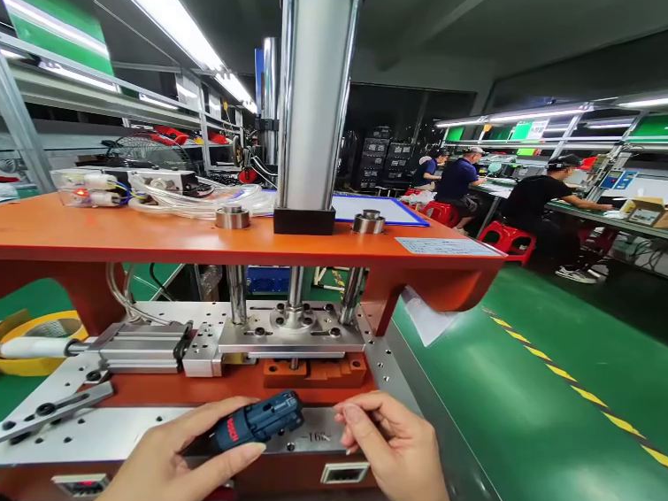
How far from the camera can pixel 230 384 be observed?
327 millimetres

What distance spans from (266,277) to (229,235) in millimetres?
1372

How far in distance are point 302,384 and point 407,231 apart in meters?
0.256

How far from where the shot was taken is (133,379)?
1.002 ft

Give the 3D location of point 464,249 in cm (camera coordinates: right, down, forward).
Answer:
(10.1, -0.1, 22.8)

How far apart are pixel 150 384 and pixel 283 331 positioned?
7.12 inches

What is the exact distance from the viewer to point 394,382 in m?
0.365

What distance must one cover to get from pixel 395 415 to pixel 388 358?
16.0 cm

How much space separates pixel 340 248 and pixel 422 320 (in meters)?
0.158

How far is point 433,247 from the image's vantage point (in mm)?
224

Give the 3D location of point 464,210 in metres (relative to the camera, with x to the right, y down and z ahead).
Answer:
(1.456, -0.593, 3.285)

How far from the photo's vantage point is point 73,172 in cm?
23.6

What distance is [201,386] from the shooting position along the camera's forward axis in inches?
12.50

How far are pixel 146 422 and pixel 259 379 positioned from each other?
0.125m

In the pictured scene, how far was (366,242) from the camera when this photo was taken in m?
0.261

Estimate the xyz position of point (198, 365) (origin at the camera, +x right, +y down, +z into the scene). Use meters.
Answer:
(-0.152, 0.172, 0.301)

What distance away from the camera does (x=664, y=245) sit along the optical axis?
292.4 cm

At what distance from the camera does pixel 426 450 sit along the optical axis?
0.237 meters
